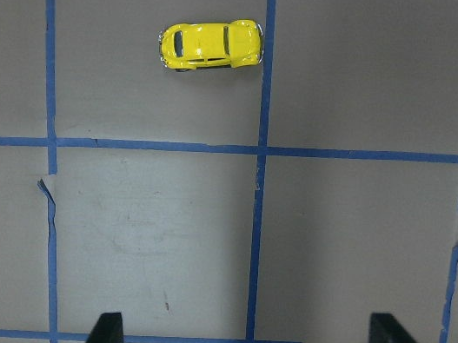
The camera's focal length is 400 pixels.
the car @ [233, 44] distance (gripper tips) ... 325 mm
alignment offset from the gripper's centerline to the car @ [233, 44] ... right: 10 mm, then up: 169 mm
